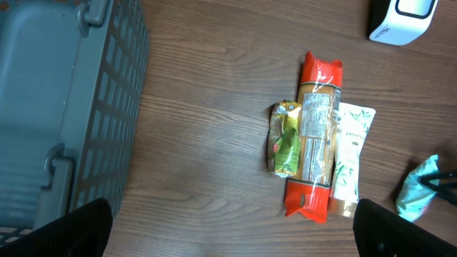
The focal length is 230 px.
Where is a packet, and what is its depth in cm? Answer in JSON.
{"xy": [284, 145], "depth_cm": 39.1}
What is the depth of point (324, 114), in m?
0.414
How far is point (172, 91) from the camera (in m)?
0.434
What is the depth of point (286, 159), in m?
0.384
